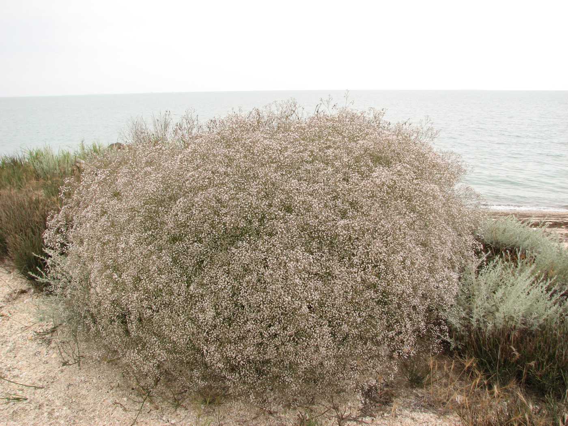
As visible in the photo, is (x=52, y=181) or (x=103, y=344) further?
(x=52, y=181)

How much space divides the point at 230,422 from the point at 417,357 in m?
2.20

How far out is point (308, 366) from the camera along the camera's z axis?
3305mm

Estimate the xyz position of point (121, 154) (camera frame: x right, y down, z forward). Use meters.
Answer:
(-2.60, -0.94, 6.00)

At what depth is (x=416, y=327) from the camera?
3.74 meters

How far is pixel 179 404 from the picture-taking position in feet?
12.1

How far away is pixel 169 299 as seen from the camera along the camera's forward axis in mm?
3586

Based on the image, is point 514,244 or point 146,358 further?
point 514,244

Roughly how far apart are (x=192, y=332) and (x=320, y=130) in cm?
305

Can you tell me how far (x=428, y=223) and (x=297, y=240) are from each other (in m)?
1.59

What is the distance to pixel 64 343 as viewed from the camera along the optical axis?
4.66 m

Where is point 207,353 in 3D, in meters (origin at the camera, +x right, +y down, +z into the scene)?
(-0.71, 1.30, 3.45)

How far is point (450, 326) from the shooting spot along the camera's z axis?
4.57m

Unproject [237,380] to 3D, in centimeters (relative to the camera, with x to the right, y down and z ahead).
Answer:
(-43, 154, 344)

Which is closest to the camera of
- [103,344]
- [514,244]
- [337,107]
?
[103,344]

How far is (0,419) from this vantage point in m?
3.58

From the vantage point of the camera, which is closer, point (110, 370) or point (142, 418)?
point (142, 418)

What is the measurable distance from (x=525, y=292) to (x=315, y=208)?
268cm

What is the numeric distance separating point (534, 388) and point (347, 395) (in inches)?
77.4

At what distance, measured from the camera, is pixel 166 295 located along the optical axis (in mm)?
3617

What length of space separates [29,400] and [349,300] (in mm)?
3388

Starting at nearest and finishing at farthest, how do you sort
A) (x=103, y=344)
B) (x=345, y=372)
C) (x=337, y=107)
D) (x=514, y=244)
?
(x=345, y=372), (x=103, y=344), (x=514, y=244), (x=337, y=107)

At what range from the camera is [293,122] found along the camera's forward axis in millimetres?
6098
